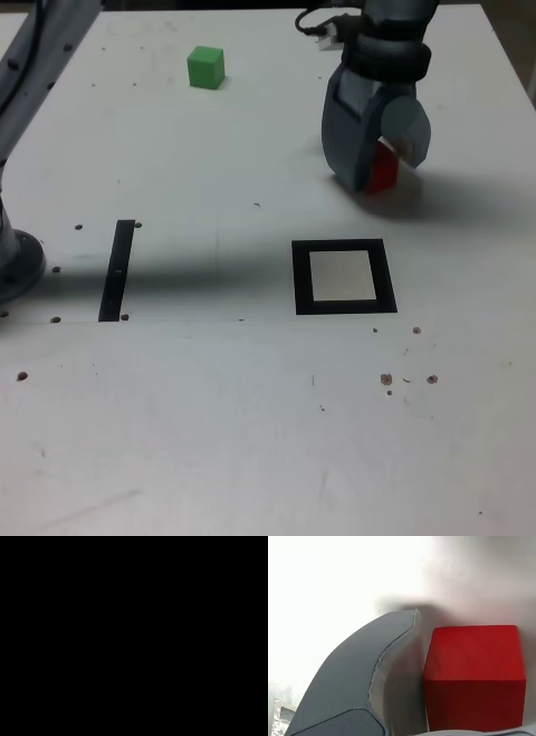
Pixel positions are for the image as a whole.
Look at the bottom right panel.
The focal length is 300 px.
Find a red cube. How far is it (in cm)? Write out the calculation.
Location: (475, 675)
Opposite edges: (423, 678), (525, 678)
Span in the image = 525 - 423 = 102 px
Physical span: about 3.7 cm
Depth = focal length * physical span / span in the image = 300 * 3.7 / 102 = 10.9 cm
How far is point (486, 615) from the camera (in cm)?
13.9
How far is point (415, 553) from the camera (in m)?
0.13
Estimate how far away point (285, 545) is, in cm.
13.6
